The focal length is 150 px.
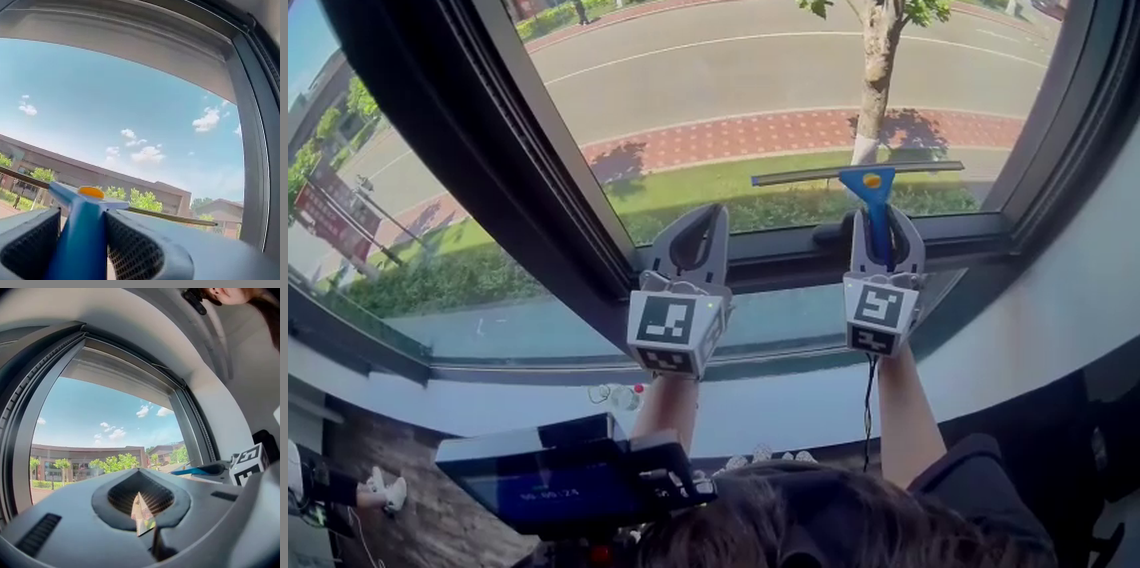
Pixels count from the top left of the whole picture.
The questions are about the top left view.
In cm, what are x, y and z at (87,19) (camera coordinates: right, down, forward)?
(-14.8, -42.2, 41.0)

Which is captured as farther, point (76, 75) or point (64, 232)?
point (76, 75)

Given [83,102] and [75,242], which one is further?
[83,102]

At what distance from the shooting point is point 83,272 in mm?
59

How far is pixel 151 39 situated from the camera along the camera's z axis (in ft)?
1.51

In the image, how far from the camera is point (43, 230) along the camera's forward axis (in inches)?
2.60

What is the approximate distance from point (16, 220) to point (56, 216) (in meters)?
0.03

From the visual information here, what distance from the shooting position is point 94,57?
0.39 meters

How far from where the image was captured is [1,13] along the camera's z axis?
225 millimetres

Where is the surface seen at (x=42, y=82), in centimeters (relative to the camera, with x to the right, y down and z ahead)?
(-25.9, -16.2, 33.2)

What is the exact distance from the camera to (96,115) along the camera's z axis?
1.171ft

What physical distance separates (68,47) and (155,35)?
0.29 m

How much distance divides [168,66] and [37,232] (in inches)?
19.49

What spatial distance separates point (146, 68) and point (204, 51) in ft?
0.84

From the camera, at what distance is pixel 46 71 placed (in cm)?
34.3

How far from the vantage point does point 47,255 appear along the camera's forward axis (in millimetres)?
69

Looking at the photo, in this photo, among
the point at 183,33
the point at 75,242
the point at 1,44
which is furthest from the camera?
the point at 183,33
